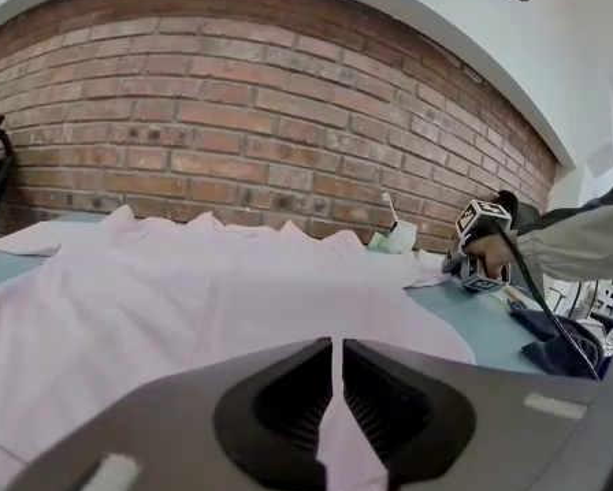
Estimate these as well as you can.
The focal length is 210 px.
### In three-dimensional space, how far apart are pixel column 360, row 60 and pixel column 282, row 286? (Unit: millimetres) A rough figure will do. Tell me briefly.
The real-world distance between pixel column 360, row 60 and pixel column 282, row 286 is approximately 592 millimetres.

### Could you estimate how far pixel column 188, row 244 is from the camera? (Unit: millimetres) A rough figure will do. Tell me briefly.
Pixel column 188, row 244 sits 351 millimetres from the camera.

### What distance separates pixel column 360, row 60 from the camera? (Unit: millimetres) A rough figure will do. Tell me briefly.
Pixel column 360, row 60 sits 424 millimetres from the camera.

